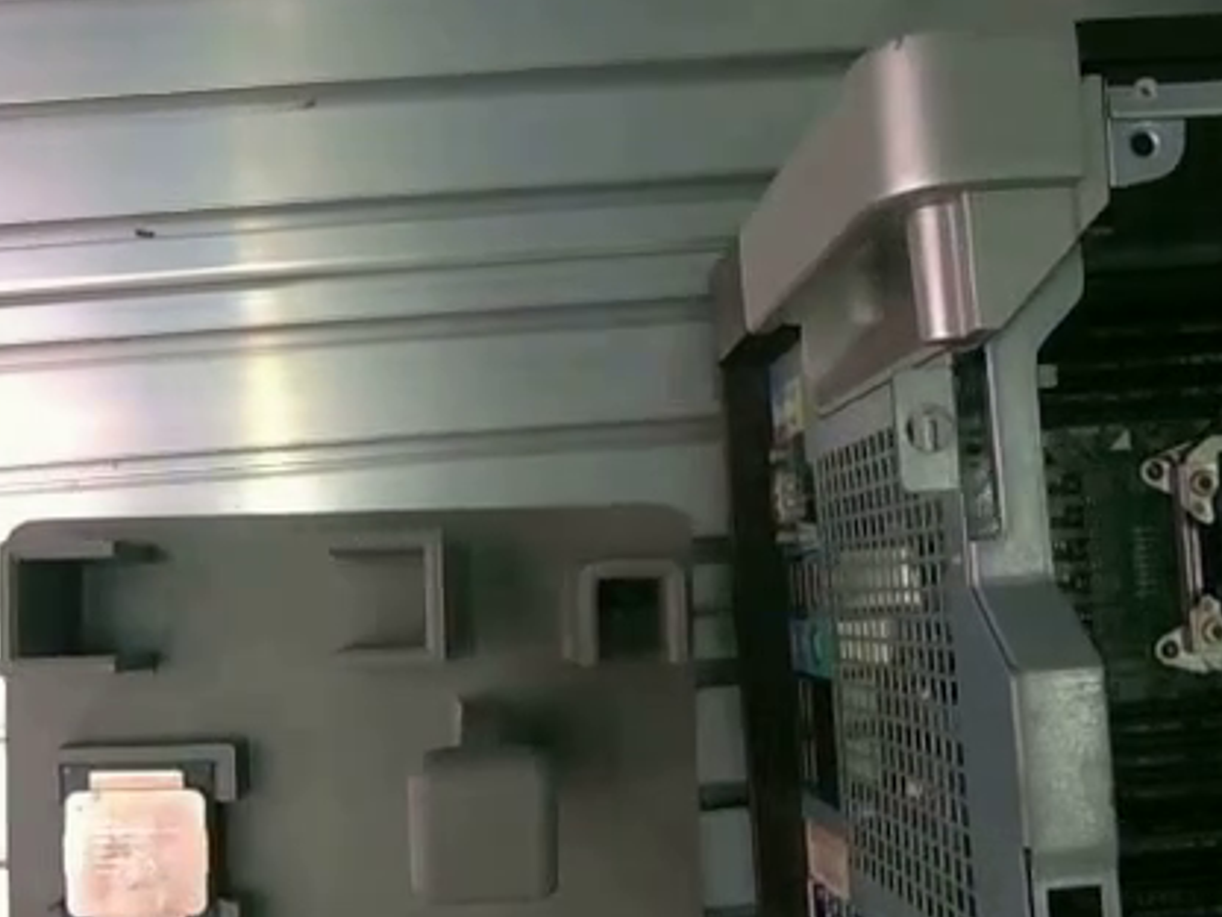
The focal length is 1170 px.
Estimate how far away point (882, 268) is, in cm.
24.4
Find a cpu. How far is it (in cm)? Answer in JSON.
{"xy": [148, 853], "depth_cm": 34.9}
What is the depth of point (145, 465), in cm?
37.4
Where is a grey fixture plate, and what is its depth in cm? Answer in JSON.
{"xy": [315, 745], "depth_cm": 36.6}
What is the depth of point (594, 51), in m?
0.382
